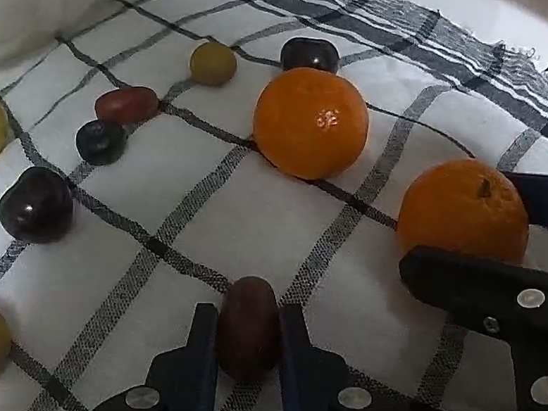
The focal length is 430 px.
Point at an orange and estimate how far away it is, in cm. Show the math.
Position in the image: (313, 116)
Endpoints: (255, 110), (366, 138)
Size in the image = √((366 - 255)² + (138 - 110)²) = 114 px
Real size ≈ 4.4 cm
Distance from the camera = focal length · real size / size in the image = 430 · 4.4 / 114 = 16.6 cm
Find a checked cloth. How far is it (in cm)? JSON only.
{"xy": [105, 294], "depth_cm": 13.8}
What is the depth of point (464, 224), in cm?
11.5
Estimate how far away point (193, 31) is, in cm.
25.4
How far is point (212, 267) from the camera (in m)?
0.145
